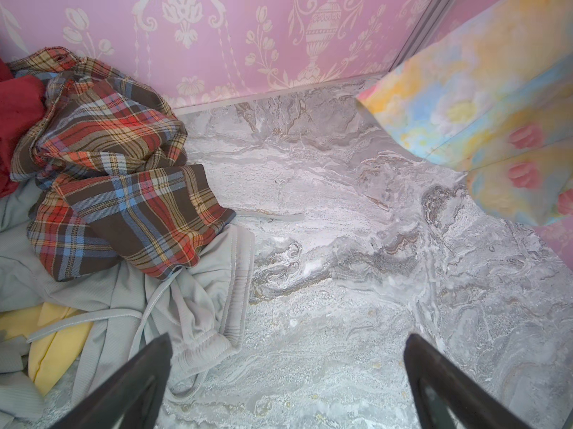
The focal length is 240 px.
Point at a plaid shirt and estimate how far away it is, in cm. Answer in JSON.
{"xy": [126, 204], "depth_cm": 24.9}
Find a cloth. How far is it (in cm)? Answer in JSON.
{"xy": [5, 280], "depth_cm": 26.6}
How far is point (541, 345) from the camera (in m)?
0.40
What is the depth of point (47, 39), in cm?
30.8
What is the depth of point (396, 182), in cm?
49.7
